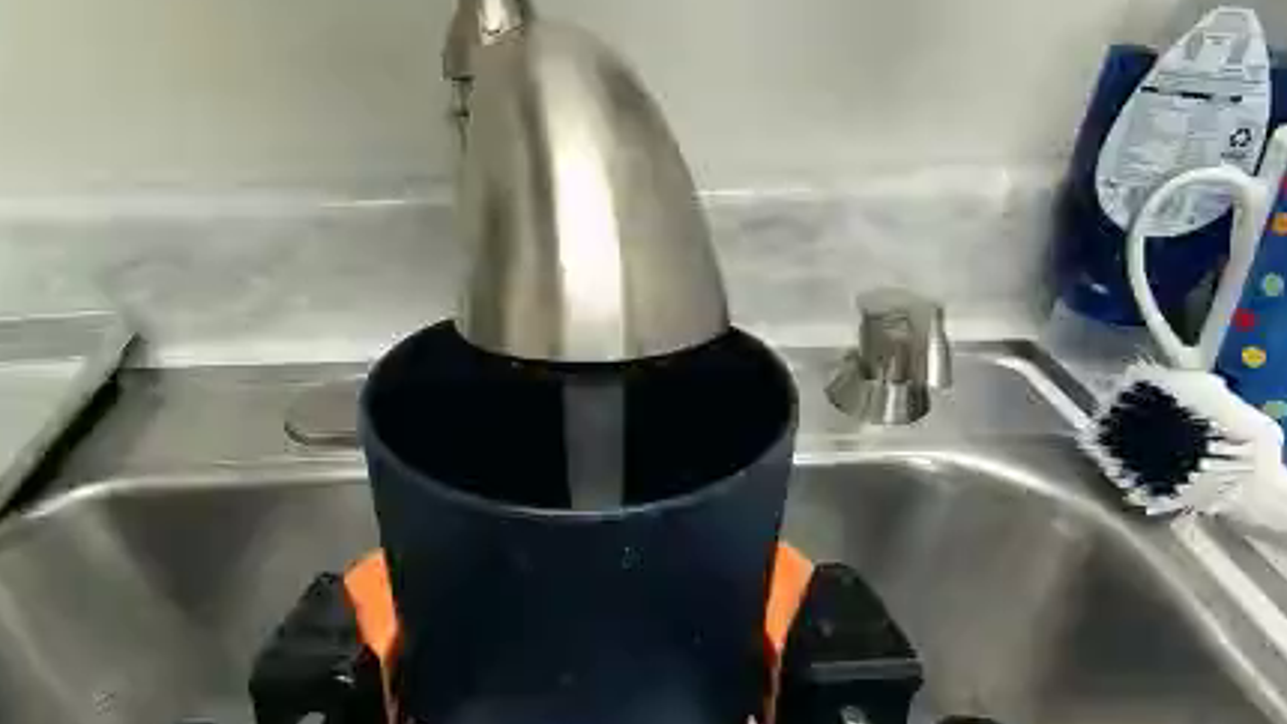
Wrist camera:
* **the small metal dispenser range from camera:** 36.0 cm.
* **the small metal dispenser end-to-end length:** 6.8 cm.
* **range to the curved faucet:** 12.5 cm.
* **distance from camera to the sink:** 35.0 cm.
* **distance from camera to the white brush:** 30.5 cm.
